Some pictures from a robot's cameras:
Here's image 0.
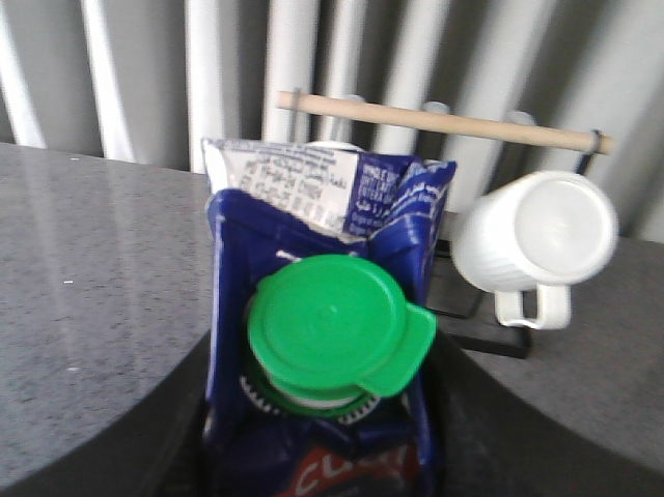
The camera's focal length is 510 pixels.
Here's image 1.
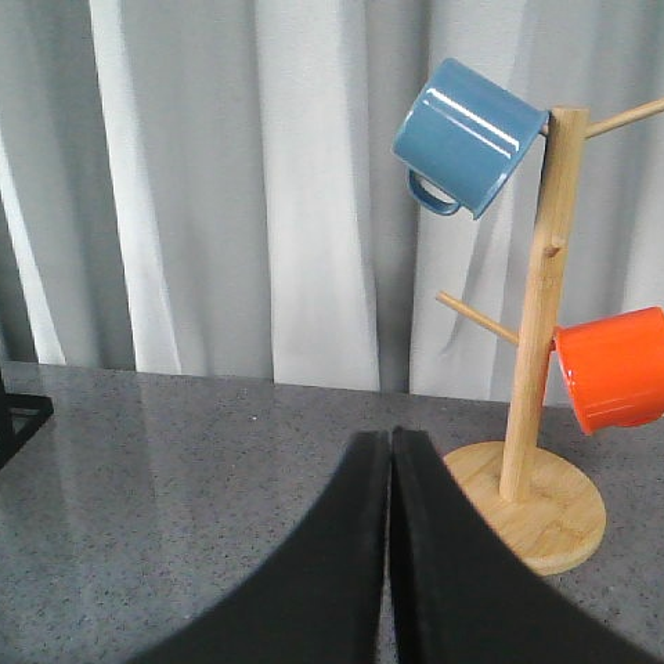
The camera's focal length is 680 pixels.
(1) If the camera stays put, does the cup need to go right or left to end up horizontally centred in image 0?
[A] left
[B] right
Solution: A
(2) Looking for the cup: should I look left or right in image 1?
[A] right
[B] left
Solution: A
